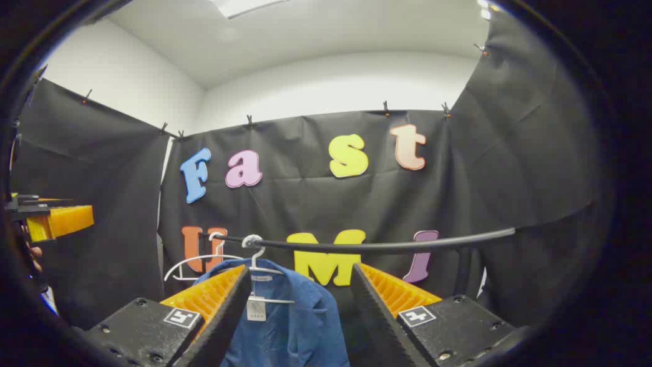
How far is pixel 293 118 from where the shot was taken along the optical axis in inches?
42.64

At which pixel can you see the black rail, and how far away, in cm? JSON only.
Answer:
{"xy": [385, 246], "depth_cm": 24.0}

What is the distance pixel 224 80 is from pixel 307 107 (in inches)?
56.34

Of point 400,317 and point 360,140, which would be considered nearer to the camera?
point 400,317

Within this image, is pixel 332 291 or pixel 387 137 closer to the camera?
pixel 332 291

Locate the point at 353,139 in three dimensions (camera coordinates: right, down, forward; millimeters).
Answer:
(146, -257, 1011)

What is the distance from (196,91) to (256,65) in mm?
903

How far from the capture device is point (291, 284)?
0.376 m

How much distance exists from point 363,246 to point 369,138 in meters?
0.854

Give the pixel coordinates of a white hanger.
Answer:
(266,271)

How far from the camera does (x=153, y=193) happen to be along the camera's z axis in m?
0.781

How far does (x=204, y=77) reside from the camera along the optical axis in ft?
6.358

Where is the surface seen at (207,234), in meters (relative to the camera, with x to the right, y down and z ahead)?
(-0.555, 0.276, 0.800)

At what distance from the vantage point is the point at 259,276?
0.409 m

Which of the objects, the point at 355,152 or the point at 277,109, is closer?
the point at 355,152

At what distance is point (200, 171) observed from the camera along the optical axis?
0.959 meters

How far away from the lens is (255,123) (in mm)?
1099

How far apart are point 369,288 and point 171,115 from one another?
2.519 meters

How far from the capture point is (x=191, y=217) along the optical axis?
86.7 cm
